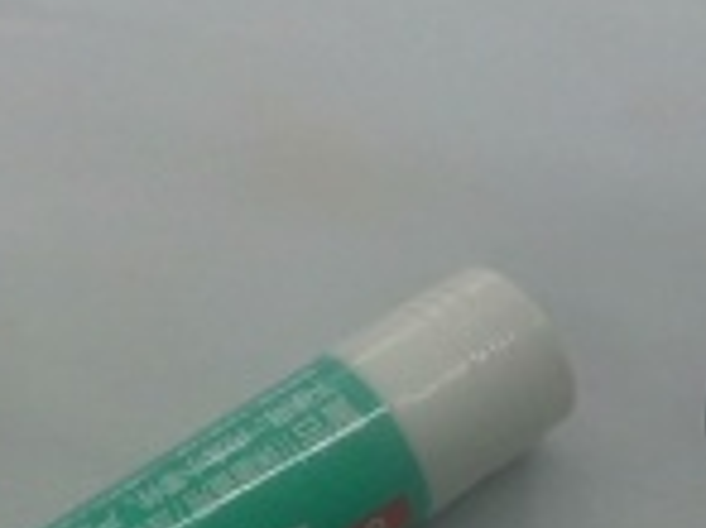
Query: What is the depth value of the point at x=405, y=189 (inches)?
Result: Around 7.4 inches.
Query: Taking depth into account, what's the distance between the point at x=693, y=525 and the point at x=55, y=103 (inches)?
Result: Looks like 5.3 inches.
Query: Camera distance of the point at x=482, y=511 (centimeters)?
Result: 15.2 centimeters or so.
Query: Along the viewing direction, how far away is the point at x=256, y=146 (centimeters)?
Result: About 19.2 centimeters from the camera.
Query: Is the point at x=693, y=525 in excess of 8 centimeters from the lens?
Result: Yes
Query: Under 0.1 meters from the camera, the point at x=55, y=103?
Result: No
